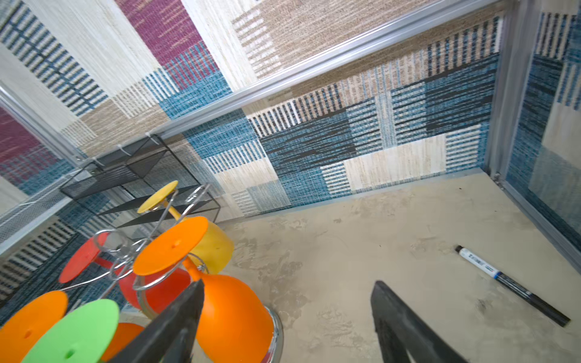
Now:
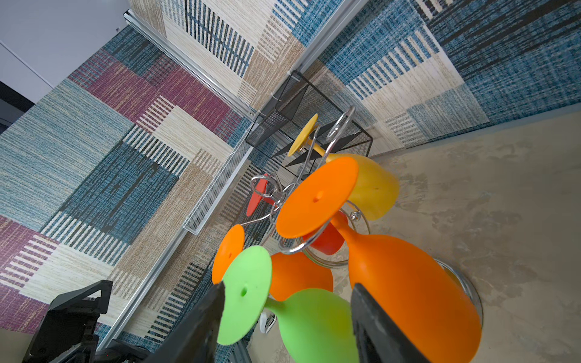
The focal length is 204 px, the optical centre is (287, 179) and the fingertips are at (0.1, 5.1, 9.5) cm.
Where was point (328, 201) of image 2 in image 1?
[184, 247]
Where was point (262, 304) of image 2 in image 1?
[97, 358]
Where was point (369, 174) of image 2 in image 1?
[213, 235]
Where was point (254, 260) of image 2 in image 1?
[92, 315]
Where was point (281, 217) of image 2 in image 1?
[140, 258]
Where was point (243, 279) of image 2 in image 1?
[69, 341]
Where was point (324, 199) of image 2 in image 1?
[180, 246]
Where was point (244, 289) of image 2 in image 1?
[71, 351]
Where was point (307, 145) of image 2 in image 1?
[162, 205]
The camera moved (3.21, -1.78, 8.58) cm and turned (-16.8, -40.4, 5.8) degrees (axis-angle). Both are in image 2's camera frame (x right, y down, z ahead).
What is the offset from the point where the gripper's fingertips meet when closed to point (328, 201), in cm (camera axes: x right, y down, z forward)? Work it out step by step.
In image 1: (184, 247)
Lens distortion: small, but non-square pixels can throw off triangulation
Depth ≈ 14.1 cm
Right of the camera = (x - centre x) · depth / focal length = (328 - 287) · 14.1 / 204 = 2.8 cm
Down from the camera = (y - centre y) · depth / focal length = (201 - 179) · 14.1 / 204 = 1.5 cm
From the fingertips = (right, down, depth) - fingertips = (2.8, 1.5, 14.1) - (0.1, 5.1, 9.5) = (2.7, -3.6, 4.6) cm
Between the fingers? no
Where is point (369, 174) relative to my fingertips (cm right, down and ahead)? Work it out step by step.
In image 1: (213, 235)
Lens distortion: small
With the camera's turn undone = (213, 235) rotated by (16.8, 40.4, -5.8) degrees = (367, 171)
Disparity in y = 171 - 174 = -3 px, too small to triangulate
Depth ≈ 30.8 cm
Right of the camera = (x - centre x) · depth / focal length = (369 - 287) · 30.8 / 204 = 12.4 cm
Down from the camera = (y - centre y) · depth / focal length = (174 - 179) · 30.8 / 204 = -0.8 cm
From the fingertips = (right, down, depth) - fingertips = (12.4, -0.8, 30.8) - (0.1, 5.1, 9.5) = (12.3, -5.9, 21.3) cm
Between the fingers? no
